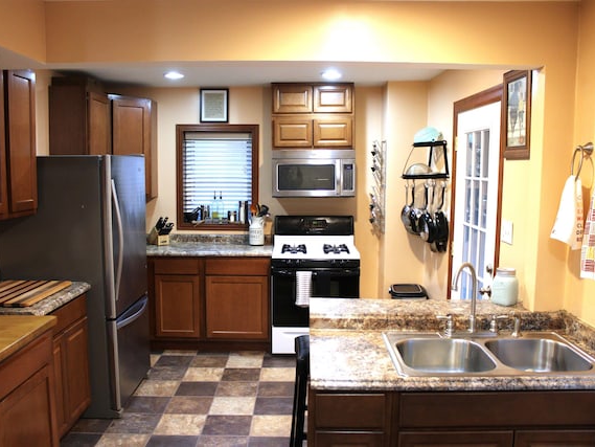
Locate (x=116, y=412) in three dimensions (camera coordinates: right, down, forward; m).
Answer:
(-1.12, 1.17, 3.19)

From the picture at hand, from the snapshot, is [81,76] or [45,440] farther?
[81,76]

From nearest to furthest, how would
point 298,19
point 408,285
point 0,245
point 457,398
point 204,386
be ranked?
point 457,398
point 298,19
point 0,245
point 204,386
point 408,285

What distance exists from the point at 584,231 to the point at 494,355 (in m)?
0.64

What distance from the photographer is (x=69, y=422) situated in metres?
2.87

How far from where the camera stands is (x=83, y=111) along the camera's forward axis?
3.73 m

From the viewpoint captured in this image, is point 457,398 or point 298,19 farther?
point 298,19

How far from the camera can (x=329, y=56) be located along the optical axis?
2291 millimetres

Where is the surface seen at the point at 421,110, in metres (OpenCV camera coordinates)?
(1.05, -0.95, 4.35)

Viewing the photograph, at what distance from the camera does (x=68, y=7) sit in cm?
229

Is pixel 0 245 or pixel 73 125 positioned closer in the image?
pixel 0 245

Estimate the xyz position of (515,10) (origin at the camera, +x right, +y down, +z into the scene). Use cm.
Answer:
(97, -94, 229)

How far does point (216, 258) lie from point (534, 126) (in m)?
2.63

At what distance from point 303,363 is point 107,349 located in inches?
54.8

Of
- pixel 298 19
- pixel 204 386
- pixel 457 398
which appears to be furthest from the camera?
pixel 204 386

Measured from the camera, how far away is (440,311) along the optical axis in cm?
250

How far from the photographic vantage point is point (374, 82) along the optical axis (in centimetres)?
439

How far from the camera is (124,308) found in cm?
328

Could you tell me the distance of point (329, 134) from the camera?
4309 mm

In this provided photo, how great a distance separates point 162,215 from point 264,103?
4.57 ft

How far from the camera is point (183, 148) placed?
4.73 meters

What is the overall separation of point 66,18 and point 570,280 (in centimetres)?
257

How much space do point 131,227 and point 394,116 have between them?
2356 mm
